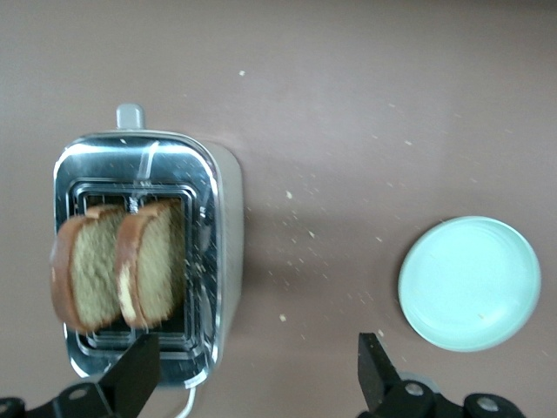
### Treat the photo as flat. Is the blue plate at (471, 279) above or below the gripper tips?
The blue plate at (471, 279) appears above the gripper tips in the photo.

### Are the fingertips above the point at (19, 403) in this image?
Yes.

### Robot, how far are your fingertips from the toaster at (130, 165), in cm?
I estimate 20.3cm.

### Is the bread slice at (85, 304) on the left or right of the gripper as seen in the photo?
Looks like left.

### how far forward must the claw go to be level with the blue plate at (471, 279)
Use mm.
The blue plate at (471, 279): 325mm.

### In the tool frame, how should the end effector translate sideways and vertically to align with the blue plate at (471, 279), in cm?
Go 28.9cm right and 6.4cm down.

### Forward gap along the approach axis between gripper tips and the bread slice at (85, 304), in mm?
That'd be 111mm.

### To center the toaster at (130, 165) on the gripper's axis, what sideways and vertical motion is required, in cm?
You'd move 12.1cm left and 9.1cm up.

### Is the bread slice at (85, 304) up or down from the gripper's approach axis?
The gripper should go down.

